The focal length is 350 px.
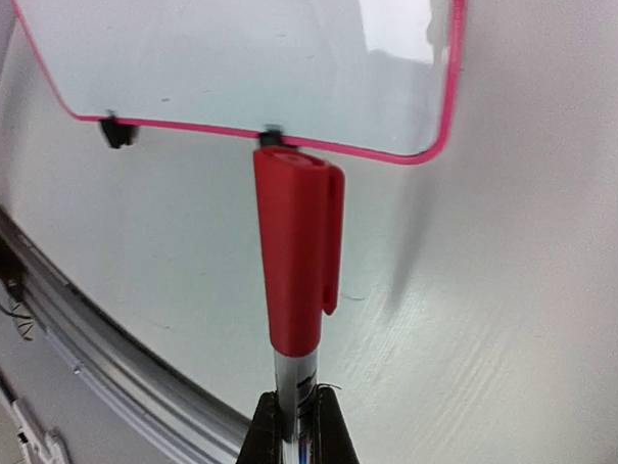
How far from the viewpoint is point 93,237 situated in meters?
0.333

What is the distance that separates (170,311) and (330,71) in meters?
0.244

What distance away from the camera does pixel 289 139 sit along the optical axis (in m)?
0.216

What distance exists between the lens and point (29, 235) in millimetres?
404

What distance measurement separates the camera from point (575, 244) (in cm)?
17.4

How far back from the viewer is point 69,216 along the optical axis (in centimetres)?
34.9

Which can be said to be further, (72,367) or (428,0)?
(72,367)

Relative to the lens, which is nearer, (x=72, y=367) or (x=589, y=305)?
(x=589, y=305)

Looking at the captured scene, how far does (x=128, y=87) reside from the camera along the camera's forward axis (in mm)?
230

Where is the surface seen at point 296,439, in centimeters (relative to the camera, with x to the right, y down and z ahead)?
(-0.3, 5.4, 8.0)

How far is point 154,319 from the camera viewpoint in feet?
1.010

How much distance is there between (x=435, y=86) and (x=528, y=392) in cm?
20.5

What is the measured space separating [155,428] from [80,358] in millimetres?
141

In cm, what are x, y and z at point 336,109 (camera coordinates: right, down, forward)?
(1.6, -6.8, 18.7)

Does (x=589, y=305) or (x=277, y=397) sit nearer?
(x=277, y=397)

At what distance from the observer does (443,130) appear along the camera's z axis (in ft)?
0.538

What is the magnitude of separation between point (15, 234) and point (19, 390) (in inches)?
14.34

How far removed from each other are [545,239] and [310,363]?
0.183 meters

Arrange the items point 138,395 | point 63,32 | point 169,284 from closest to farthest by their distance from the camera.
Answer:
1. point 63,32
2. point 169,284
3. point 138,395

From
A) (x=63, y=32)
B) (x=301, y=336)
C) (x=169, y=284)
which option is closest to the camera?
(x=301, y=336)

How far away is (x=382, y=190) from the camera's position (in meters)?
0.217

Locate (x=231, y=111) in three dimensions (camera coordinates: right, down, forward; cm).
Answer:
(-5.0, -7.8, 21.5)

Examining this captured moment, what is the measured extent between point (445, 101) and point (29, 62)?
1.926 ft
